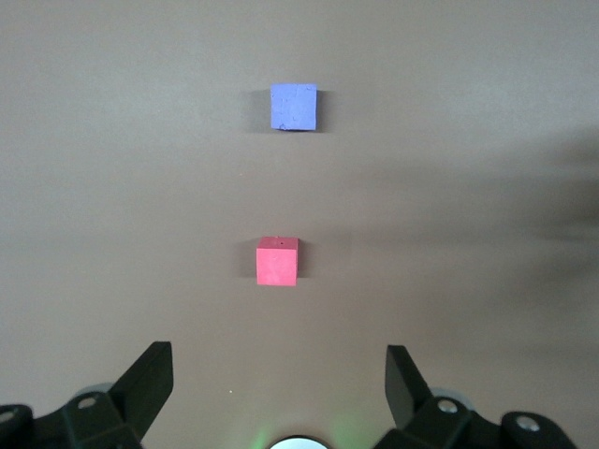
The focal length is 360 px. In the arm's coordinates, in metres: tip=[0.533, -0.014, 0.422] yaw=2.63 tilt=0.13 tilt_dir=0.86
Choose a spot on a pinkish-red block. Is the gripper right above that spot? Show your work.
Pinkish-red block: at (275, 252)
Going straight down, the gripper lands at: (302, 210)
Offset right in the image ≈ -0.040 m
Offset up in the image ≈ -0.053 m
Image right, in the arm's axes = (cos(yaw), sin(yaw)) = (cos(2.63), sin(2.63)) = (-0.872, 0.490)
Image up, in the arm's axes = (-sin(yaw), cos(yaw)) = (-0.490, -0.872)
Move = offset right * image right + offset up * image up = -0.040 * (-0.872, 0.490) + (-0.053) * (-0.490, -0.872) = (0.061, 0.027) m
Target = tip + move = (0.533, -0.014) + (0.061, 0.027) = (0.594, 0.013) m
Length of the move = sqrt(0.061^2 + 0.027^2) = 0.067 m
Lined up (within 0.02 m)? 0.067 >= 0.02, so no
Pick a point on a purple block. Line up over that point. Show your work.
Purple block: at (292, 100)
Going straight down, the gripper lands at: (302, 210)
Offset right in the image ≈ -0.009 m
Offset up in the image ≈ 0.160 m
Image right, in the arm's axes = (cos(yaw), sin(yaw)) = (cos(2.63), sin(2.63)) = (-0.872, 0.490)
Image up, in the arm's axes = (-sin(yaw), cos(yaw)) = (-0.490, -0.872)
Move = offset right * image right + offset up * image up = -0.009 * (-0.872, 0.490) + 0.160 * (-0.490, -0.872) = (-0.071, -0.144) m
Target = tip + move = (0.533, -0.014) + (-0.071, -0.144) = (0.462, -0.158) m
Length of the move = sqrt((-0.071)^2 + (-0.144)^2) = 0.161 m
Lined up already (within 0.02 m)? 0.161 >= 0.02, so no
